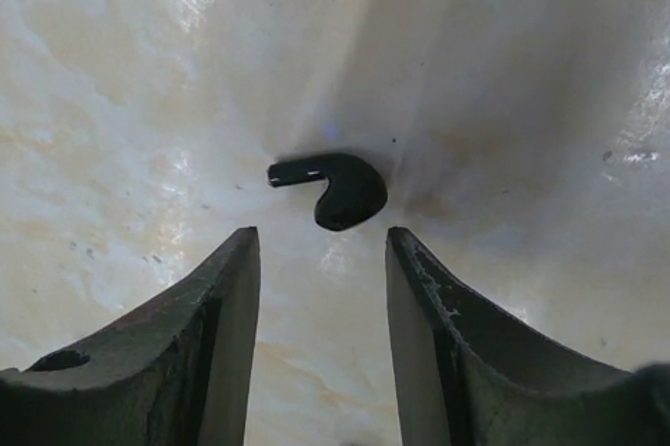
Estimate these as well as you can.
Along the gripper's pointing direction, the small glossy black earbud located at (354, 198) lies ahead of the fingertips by 6 millimeters.
